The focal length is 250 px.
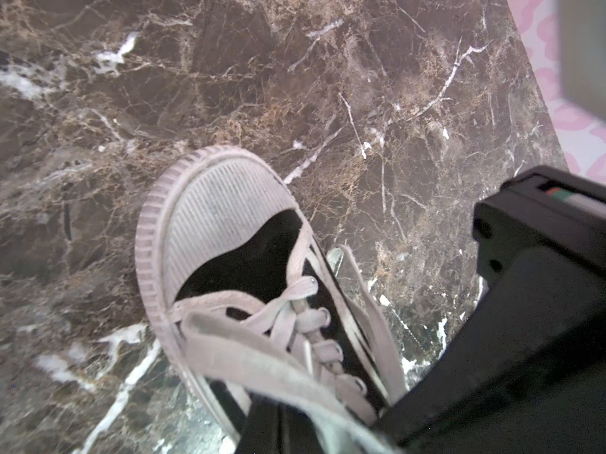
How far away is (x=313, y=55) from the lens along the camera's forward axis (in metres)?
0.20

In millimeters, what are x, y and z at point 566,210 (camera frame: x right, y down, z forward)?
(78, -5, 85)

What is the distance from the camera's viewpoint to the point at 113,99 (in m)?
0.13

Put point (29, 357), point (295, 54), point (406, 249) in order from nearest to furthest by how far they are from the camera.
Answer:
point (29, 357), point (295, 54), point (406, 249)

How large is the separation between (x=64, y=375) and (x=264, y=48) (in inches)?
8.49

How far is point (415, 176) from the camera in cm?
25.9

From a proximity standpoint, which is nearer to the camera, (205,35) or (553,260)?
(553,260)

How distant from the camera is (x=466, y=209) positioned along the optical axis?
0.30m

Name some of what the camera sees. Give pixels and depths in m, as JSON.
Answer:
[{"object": "toe cap", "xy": [222, 220], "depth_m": 0.114}]

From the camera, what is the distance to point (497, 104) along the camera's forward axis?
37.0 centimetres

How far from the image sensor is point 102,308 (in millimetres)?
116

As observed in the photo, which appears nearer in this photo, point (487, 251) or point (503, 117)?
point (487, 251)

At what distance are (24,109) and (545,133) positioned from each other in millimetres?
622

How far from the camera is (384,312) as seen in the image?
21.8 centimetres

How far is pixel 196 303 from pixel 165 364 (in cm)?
5.2

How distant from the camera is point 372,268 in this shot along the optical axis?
8.50 inches

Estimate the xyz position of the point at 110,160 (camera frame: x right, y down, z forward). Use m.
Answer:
(-0.101, -0.032, 0.124)

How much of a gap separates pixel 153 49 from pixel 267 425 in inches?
7.14
